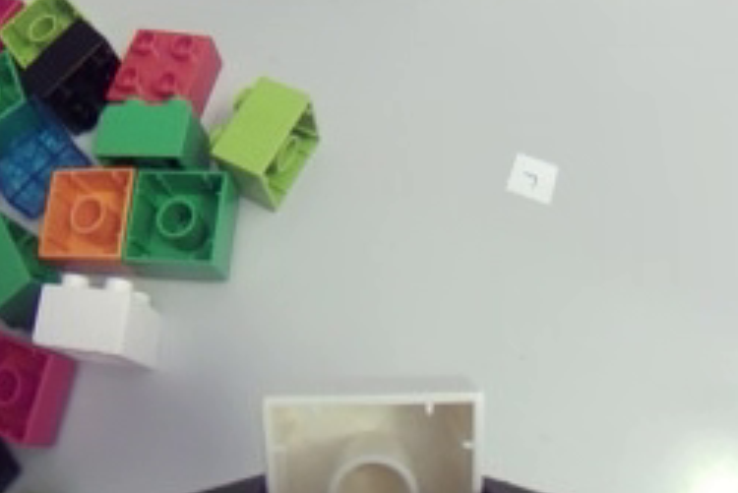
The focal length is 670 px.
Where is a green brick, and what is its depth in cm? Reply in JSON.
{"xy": [264, 143], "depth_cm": 19.9}
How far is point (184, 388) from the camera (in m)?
0.215
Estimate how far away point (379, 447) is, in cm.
9.6
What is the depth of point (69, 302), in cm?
18.9
